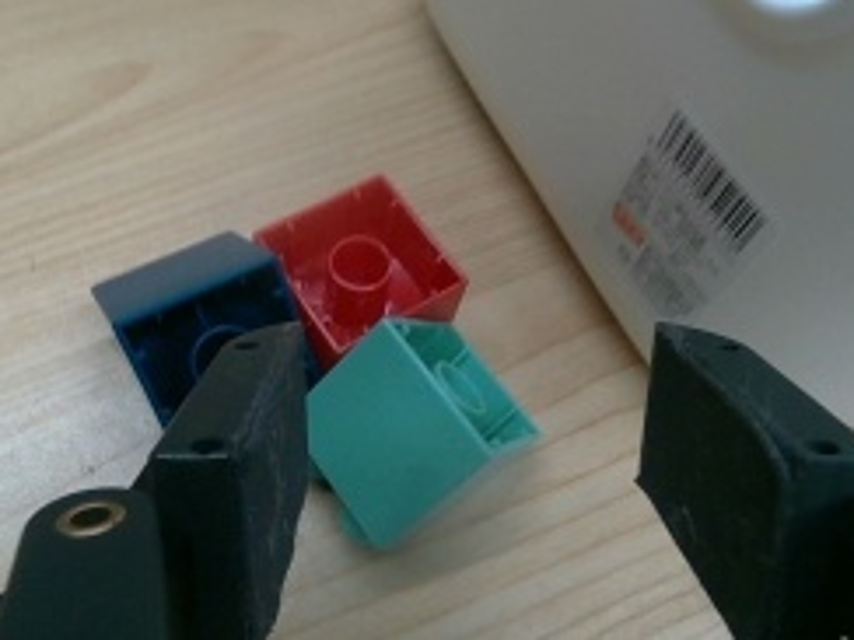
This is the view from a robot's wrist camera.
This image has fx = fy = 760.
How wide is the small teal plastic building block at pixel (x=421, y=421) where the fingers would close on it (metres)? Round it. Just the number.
0.04
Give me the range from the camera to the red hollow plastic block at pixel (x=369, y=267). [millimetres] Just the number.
158
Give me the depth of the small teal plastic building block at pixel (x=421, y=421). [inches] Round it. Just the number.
5
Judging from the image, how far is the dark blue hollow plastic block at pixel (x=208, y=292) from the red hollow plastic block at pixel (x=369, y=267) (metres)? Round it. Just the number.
0.04
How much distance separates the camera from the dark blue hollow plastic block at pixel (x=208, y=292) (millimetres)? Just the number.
136
